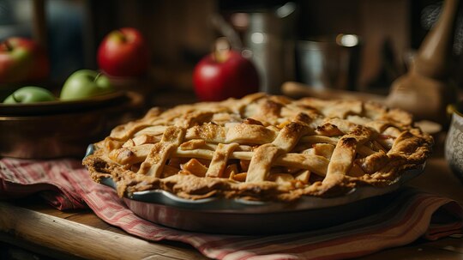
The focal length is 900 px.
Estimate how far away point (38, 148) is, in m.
0.912
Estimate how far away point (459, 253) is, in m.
0.725
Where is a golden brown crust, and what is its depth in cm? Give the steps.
Pixel: (261, 148)
Edges: (86, 158), (430, 142)
Size in pixels = √((430 - 86)² + (158 - 142)²) = 344 px
Actual size ≈ 29.7 cm
Depth = focal length × actual size / size in pixels = 900 × 29.7 / 344 = 77.7 cm
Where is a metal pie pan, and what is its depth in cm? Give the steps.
Pixel: (256, 209)
Edges: (102, 184), (421, 171)
Size in pixels = √((421 - 102)² + (184 - 171)²) = 319 px
Actual size ≈ 25.7 cm
Depth = focal length × actual size / size in pixels = 900 × 25.7 / 319 = 72.5 cm
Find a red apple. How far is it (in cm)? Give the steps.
Pixel: (224, 75)
Edges: (193, 78), (256, 71)
Size in pixels = √((256 - 193)² + (78 - 71)²) = 63 px
Actual size ≈ 8.4 cm
Depth = focal length × actual size / size in pixels = 900 × 8.4 / 63 = 120.0 cm
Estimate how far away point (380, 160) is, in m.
0.750
